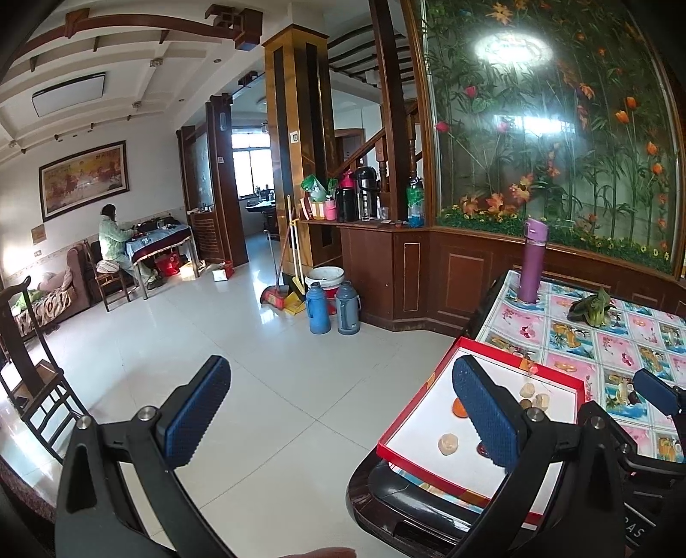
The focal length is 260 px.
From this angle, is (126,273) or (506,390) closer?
(506,390)

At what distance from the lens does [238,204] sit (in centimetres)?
335.0

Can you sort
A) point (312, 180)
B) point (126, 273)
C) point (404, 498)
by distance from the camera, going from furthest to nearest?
point (126, 273) → point (312, 180) → point (404, 498)

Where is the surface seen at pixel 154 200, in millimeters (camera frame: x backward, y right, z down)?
(-3593, -3208, -1434)

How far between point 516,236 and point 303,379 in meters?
1.461

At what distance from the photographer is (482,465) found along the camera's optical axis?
0.734 feet

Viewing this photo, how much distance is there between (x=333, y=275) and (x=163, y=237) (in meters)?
2.368

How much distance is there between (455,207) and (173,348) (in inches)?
88.27

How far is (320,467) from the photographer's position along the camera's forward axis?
900 millimetres

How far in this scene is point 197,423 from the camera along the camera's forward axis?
73 millimetres

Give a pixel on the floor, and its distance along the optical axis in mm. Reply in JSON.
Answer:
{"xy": [257, 344], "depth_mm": 1778}

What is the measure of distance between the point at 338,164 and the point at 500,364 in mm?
2146

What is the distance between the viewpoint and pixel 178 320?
2129mm

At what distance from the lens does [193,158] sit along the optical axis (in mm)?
3650

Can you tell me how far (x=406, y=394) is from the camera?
49.51 inches

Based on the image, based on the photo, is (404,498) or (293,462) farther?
(293,462)

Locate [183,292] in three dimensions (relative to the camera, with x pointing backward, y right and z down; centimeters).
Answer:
(-278.1, -187.9, 11.5)

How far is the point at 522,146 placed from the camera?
1039 mm
